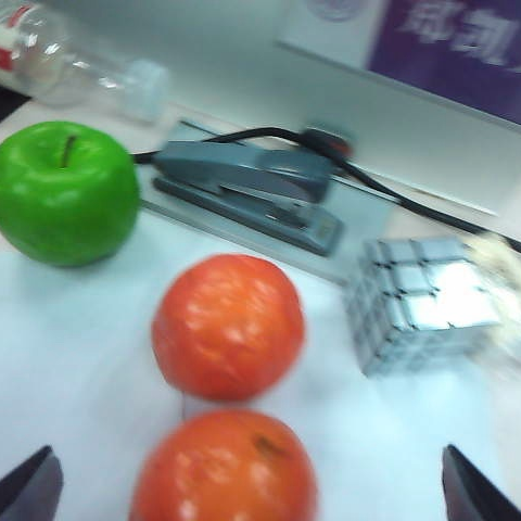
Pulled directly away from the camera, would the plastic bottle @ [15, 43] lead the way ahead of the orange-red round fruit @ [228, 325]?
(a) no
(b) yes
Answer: (b) yes
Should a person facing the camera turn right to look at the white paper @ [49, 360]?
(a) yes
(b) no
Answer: (a) yes
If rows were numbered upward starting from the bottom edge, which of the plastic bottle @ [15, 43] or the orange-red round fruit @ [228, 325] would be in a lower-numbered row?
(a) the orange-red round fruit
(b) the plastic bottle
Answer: (a) the orange-red round fruit
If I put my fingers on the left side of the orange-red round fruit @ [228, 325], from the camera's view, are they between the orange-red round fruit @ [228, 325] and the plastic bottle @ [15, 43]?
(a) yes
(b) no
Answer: (a) yes
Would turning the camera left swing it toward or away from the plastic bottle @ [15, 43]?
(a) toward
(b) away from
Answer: (a) toward
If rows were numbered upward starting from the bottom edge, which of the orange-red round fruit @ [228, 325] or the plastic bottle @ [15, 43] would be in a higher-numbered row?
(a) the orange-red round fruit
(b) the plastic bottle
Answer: (b) the plastic bottle
